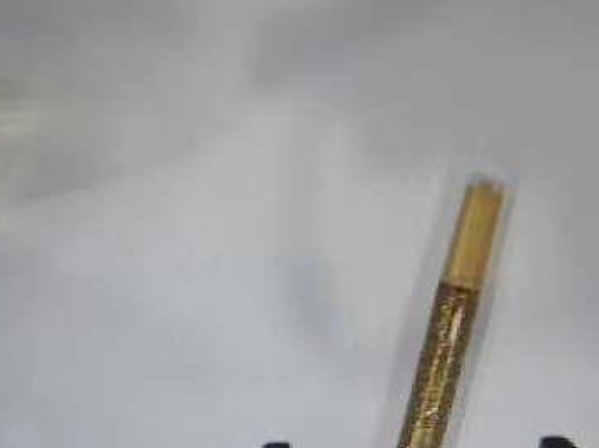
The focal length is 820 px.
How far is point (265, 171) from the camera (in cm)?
27.4
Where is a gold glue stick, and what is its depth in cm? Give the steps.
Location: (440, 375)
Edge pixels: (417, 371), (459, 382)
Apparent span = √((459 − 417)² + (382 − 371)²) = 43 px
Real span ≈ 1.4 cm
Distance = focal length × real span ÷ apparent span = 820 × 1.4 ÷ 43 = 26.7 cm
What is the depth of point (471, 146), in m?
0.27
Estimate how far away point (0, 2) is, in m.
0.28
